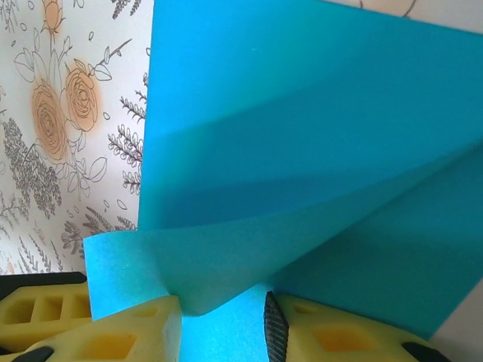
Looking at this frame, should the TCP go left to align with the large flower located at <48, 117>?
yep
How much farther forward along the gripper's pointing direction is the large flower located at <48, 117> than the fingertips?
Looks like 9.4 centimeters.
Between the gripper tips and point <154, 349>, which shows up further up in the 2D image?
In the 2D image, the gripper tips appear further up.
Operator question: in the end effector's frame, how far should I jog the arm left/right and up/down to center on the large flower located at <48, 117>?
Go 8.9 centimeters to the left and 3.5 centimeters up.
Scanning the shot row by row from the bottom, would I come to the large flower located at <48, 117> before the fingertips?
Nope.
